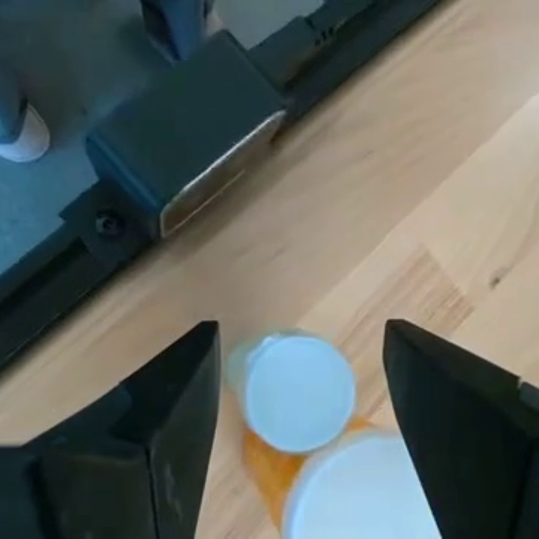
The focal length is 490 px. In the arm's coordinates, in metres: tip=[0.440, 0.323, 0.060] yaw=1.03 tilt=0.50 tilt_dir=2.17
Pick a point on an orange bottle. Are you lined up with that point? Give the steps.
Orange bottle: pixel (352, 491)
Spot straight below the gripper: (299, 348)
Gap right in the image ≈ 0.012 m
Gap up in the image ≈ -0.033 m
Image right, in the arm's axes = (cos(yaw), sin(yaw)) = (cos(1.03), sin(1.03)) = (0.515, 0.857)
Image up, in the arm's axes = (-sin(yaw), cos(yaw)) = (-0.857, 0.515)
Move = gap right × image right + gap up × image up = 0.012 × (0.515, 0.857) + (-0.033) × (-0.857, 0.515) = (0.034, -0.007) m
New position = tip + move = (0.440, 0.323) + (0.034, -0.007) = (0.474, 0.316) m
Distance to move = √(0.034² + (-0.007)²) = 0.035 m
Lined up (within 0.02 m)? 0.035 ≥ 0.02, so no
